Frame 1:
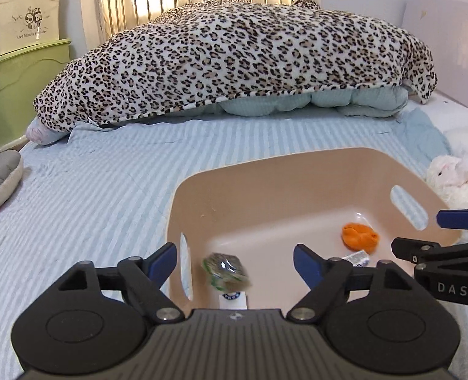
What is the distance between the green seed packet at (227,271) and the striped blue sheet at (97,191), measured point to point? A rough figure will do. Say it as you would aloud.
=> thirty-five centimetres
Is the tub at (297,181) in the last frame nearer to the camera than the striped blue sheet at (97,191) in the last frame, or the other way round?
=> the tub
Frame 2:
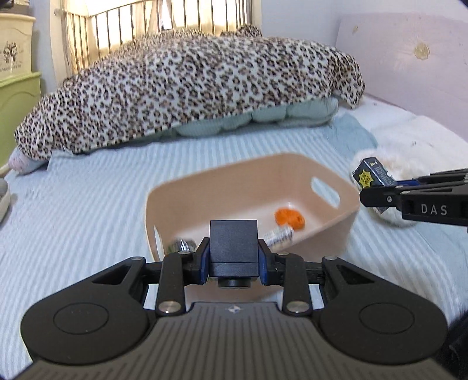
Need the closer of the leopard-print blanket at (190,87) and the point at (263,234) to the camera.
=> the point at (263,234)
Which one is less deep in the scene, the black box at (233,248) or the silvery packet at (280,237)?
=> the black box
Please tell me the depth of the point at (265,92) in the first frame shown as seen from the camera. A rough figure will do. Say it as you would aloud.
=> sixty-three centimetres
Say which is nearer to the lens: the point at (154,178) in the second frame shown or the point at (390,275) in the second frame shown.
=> the point at (390,275) in the second frame shown
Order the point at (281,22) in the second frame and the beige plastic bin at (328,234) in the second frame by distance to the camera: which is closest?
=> the beige plastic bin at (328,234) in the second frame
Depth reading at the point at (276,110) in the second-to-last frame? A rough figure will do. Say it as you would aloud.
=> seventy-one centimetres
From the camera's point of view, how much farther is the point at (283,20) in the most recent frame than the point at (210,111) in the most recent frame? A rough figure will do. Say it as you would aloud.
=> thirty-five centimetres
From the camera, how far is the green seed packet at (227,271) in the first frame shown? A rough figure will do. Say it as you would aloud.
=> twenty-five centimetres
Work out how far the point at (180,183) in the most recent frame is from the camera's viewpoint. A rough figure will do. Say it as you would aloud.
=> thirty-six centimetres
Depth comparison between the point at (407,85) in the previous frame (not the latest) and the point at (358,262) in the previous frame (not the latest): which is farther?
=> the point at (407,85) in the previous frame (not the latest)
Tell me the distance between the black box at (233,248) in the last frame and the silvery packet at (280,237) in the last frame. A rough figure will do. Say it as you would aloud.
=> twenty-one centimetres
